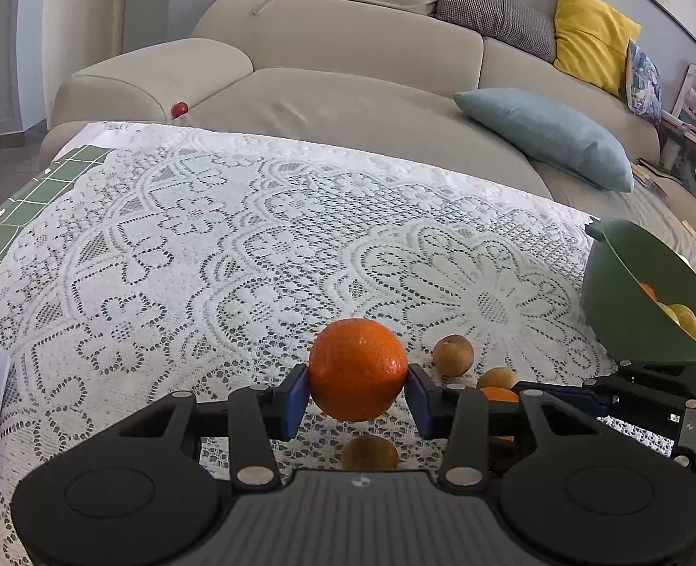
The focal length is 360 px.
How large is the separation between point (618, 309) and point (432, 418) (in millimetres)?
232

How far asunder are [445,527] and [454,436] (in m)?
0.03

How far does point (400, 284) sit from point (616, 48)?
5.064 feet

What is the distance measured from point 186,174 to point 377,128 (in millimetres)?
341

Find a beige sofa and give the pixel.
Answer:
(359, 98)

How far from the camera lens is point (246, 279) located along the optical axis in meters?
0.25

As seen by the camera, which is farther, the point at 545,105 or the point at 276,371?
the point at 545,105

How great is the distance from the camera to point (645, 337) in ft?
0.67

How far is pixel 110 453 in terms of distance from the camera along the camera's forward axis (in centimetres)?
5.7

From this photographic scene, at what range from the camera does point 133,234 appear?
0.869ft

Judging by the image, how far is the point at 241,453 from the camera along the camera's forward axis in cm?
6.8

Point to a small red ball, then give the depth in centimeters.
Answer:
(179,109), 56.2 centimeters

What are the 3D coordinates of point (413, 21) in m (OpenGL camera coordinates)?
(0.210, 0.876, -0.934)

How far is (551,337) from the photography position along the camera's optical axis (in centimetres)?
26.3

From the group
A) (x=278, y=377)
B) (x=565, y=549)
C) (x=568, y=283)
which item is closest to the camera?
(x=565, y=549)

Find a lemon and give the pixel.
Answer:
(687, 320)

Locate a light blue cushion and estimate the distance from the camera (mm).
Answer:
[544, 131], 625 mm

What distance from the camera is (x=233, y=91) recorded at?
2.101ft

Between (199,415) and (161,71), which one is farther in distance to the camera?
(161,71)

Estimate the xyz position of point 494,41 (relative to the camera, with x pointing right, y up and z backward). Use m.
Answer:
(0.512, 0.867, -0.969)

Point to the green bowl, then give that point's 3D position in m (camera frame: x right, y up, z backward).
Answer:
(620, 294), at (0.216, -0.008, -0.222)

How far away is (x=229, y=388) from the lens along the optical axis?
0.609ft
